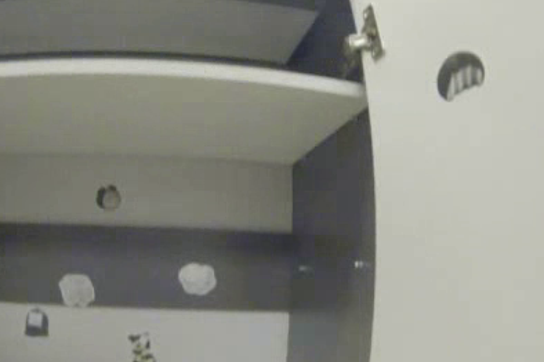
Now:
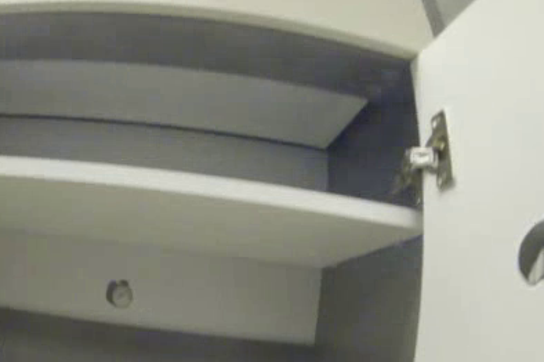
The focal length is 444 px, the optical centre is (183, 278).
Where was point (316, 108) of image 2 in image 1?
[274, 23]
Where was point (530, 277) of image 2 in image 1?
[447, 95]
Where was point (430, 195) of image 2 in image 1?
[368, 66]
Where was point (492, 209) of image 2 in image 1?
[413, 62]
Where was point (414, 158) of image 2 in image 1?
[353, 42]
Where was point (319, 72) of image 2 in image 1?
out of view
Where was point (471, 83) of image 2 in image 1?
out of view
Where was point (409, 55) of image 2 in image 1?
out of view
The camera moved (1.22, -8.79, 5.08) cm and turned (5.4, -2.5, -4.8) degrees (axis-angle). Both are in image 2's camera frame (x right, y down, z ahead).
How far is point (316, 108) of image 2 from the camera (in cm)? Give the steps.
Same point in image 1: (274, 23)
Lens distortion: too large to triangulate
Estimated depth ≈ 41.5 cm
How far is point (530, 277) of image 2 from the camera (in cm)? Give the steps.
Same point in image 1: (447, 95)
Lens distortion: too large to triangulate
Estimated depth ≈ 16.8 cm
